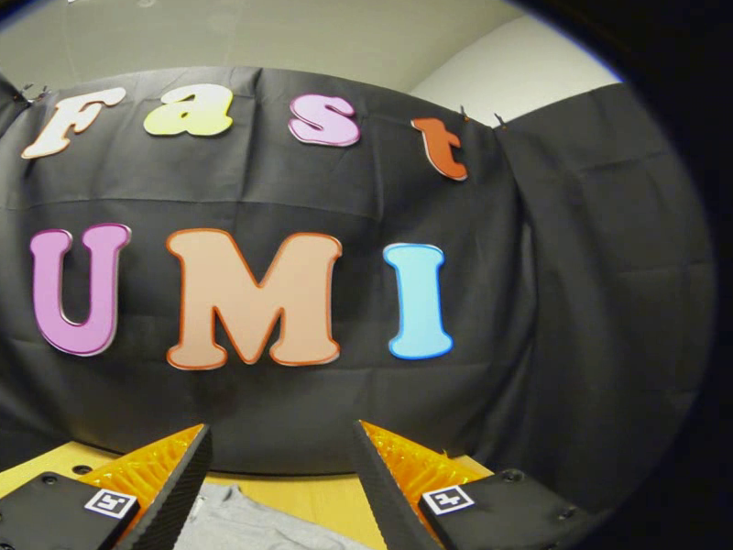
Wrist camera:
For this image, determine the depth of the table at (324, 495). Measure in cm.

46 cm

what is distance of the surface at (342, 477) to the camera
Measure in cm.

55 cm

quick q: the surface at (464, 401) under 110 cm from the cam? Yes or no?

yes

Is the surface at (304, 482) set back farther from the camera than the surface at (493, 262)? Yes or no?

no

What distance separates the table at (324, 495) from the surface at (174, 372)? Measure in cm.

45 cm

